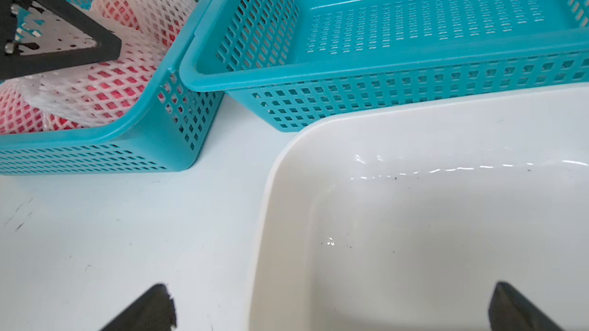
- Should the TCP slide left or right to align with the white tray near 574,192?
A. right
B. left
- A. right
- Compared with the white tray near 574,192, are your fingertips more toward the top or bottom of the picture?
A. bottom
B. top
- A. bottom
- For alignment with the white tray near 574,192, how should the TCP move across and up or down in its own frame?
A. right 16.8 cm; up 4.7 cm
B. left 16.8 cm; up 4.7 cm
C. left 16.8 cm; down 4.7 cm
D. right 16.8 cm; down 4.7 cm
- D. right 16.8 cm; down 4.7 cm
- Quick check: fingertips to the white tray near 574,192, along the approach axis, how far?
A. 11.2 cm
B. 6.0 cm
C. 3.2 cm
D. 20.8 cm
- A. 11.2 cm
